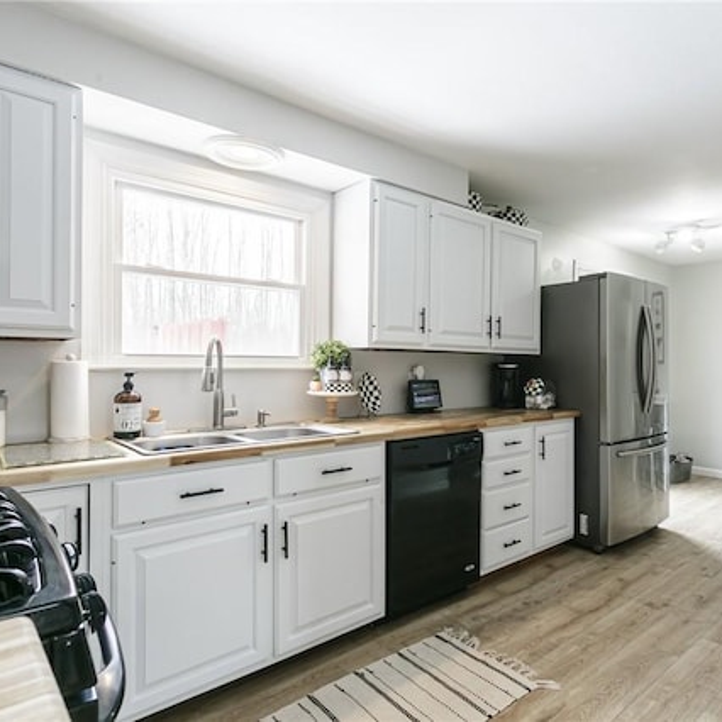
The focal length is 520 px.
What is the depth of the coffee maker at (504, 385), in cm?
382.0
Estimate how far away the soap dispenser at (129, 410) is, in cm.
213.7
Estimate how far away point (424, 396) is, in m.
3.32
